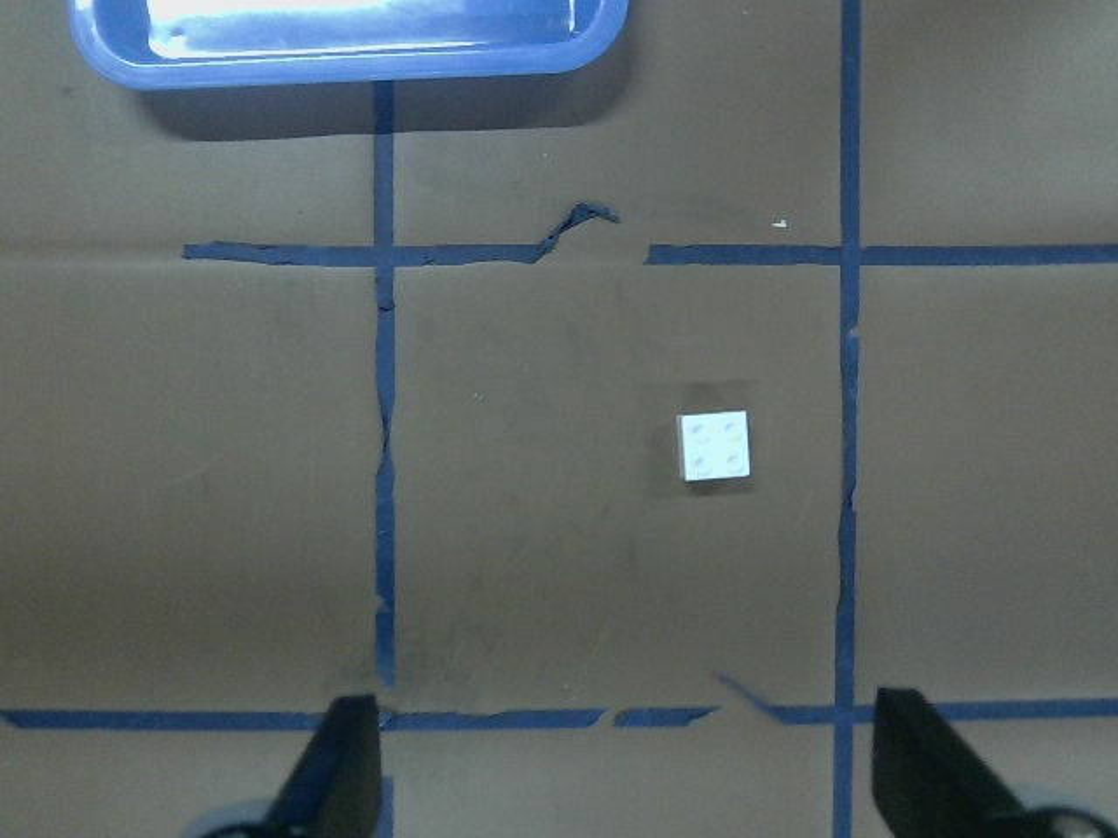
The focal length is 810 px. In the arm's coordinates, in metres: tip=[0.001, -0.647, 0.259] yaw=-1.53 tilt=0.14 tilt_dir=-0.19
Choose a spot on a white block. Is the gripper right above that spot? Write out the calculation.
White block: pixel (711, 437)
Where the gripper would land: (572, 542)
Error right in the picture ≈ 0.068 m
Error up in the picture ≈ 0.053 m
Picture right, in the arm's axes = (cos(yaw), sin(yaw)) = (cos(-1.53), sin(-1.53)) = (0.041, -0.999)
Picture up, in the arm's axes = (-sin(yaw), cos(yaw)) = (0.999, 0.041)
Move = error right × picture right + error up × picture up = 0.068 × (0.041, -0.999) + 0.053 × (0.999, 0.041) = (0.056, -0.066) m
New position = tip + move = (0.001, -0.647) + (0.056, -0.066) = (0.057, -0.713) m
Length of the move = √(0.056² + (-0.066)²) = 0.087 m
Lined up (within 0.02 m)? 0.087 ≥ 0.02, so no
